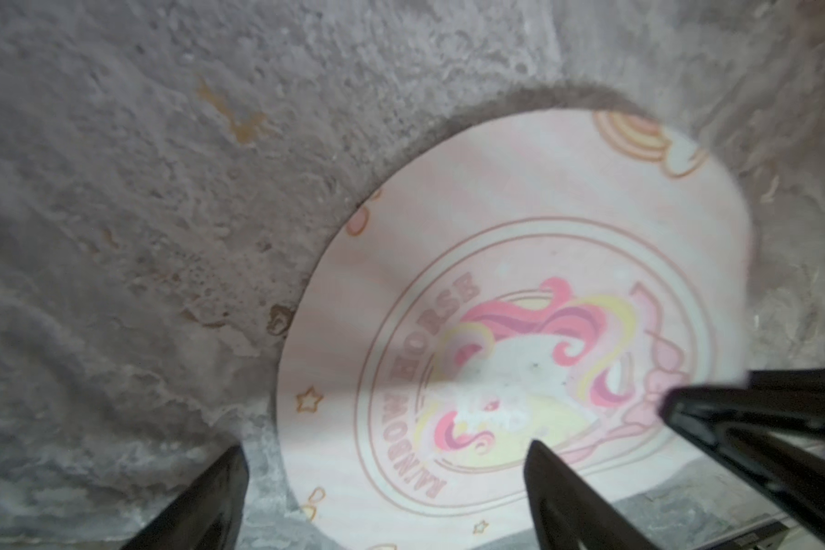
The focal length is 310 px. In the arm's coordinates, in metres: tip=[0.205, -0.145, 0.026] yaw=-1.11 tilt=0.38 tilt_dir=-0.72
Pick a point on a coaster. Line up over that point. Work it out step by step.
Coaster: pixel (526, 289)
Where the gripper would land: (374, 426)
Error right in the picture ≈ 0.056 m
Error up in the picture ≈ 0.041 m
Picture right, in the arm's axes = (cos(yaw), sin(yaw)) = (cos(-1.11), sin(-1.11)) = (0.445, -0.896)
Picture up, in the arm's axes = (-sin(yaw), cos(yaw)) = (0.896, 0.445)
Move = error right × picture right + error up × picture up = 0.056 × (0.445, -0.896) + 0.041 × (0.896, 0.445) = (0.062, -0.032) m
Goal = tip + move = (0.205, -0.145) + (0.062, -0.032) = (0.267, -0.177) m
Length of the move = √(0.062² + (-0.032)²) = 0.070 m
Lined up already (within 0.02 m)? 0.070 ≥ 0.02, so no
